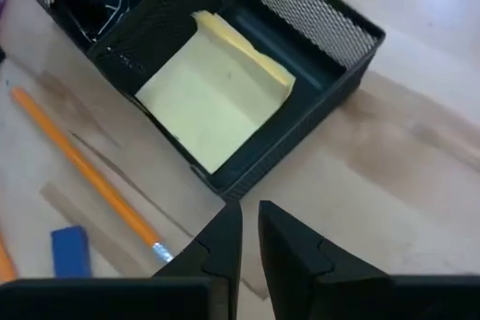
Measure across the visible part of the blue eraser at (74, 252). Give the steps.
Real span ≈ 2.1 cm
Endpoints: (53, 254), (88, 251)
Apparent span = sqrt((88 - 53)^2 + (254 - 251)^2) = 35 px
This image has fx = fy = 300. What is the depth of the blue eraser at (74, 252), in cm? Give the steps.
Distance = focal length * real span / apparent span = 300 * 2.1 / 35 = 18.0 cm
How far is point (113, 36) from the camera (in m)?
0.158
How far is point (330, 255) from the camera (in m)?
0.066
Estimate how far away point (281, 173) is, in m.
0.175
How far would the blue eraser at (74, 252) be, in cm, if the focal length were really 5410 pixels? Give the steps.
Distance = focal length * real span / apparent span = 5410 * 2.1 / 35 = 324.6 cm
